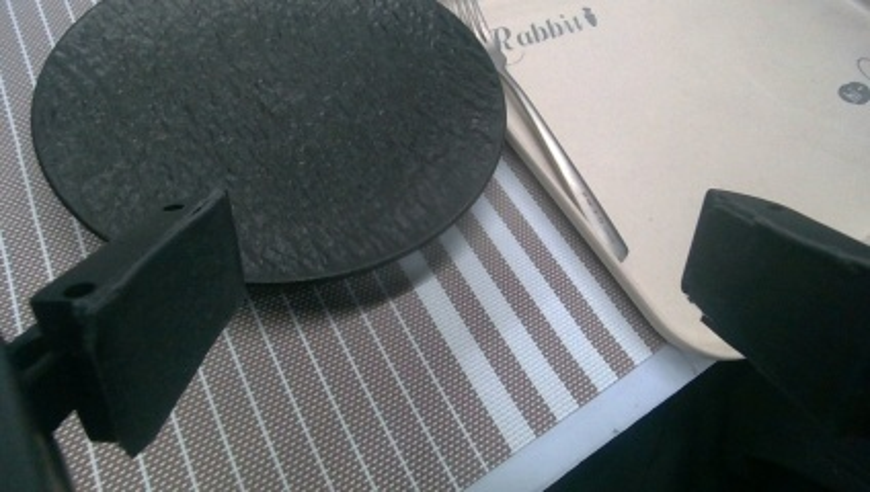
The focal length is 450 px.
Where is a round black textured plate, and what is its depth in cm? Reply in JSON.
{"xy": [312, 105], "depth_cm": 22.1}
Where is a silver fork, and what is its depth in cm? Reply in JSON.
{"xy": [606, 226], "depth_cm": 21.9}
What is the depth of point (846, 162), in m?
0.272
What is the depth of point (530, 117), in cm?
24.3
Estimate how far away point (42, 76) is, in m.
0.191
